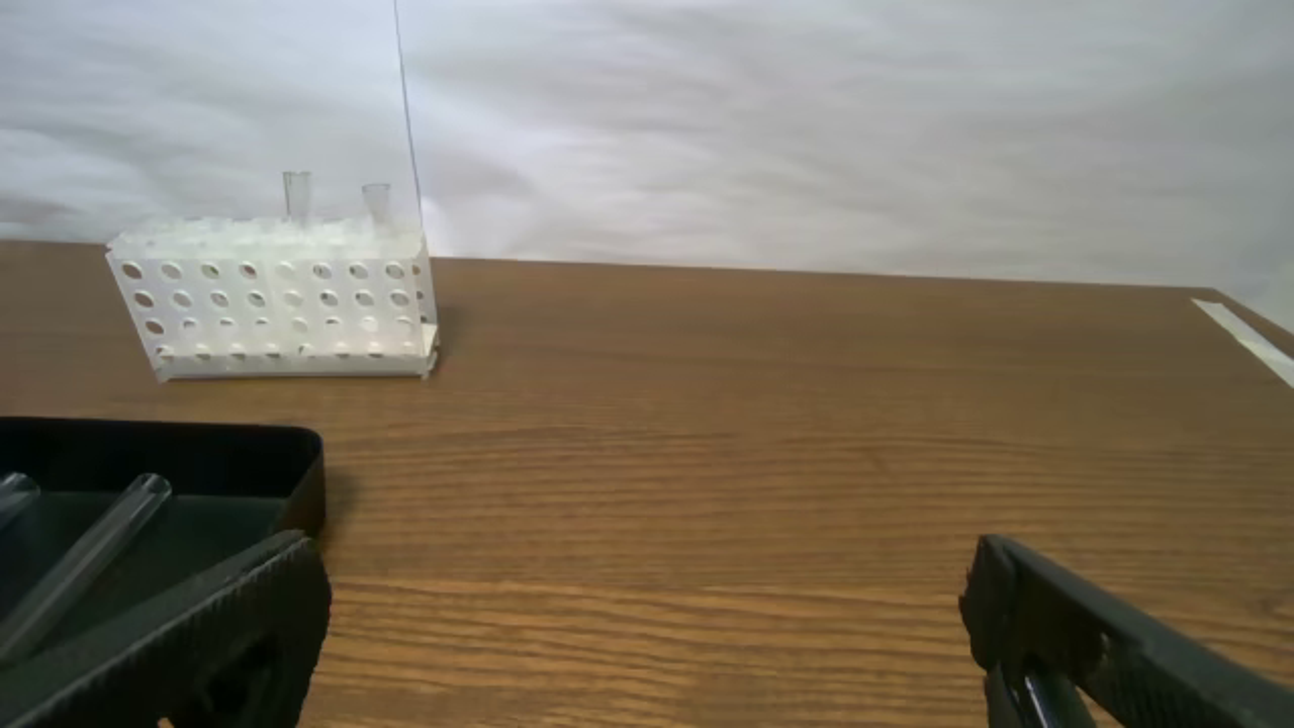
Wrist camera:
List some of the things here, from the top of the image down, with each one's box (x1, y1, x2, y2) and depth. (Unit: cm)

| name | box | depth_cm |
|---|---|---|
| white test tube rack | [107, 172, 439, 382] | 41.5 |
| black plastic tray | [0, 419, 326, 649] | 34.3 |
| clear test tube | [0, 473, 172, 663] | 29.2 |

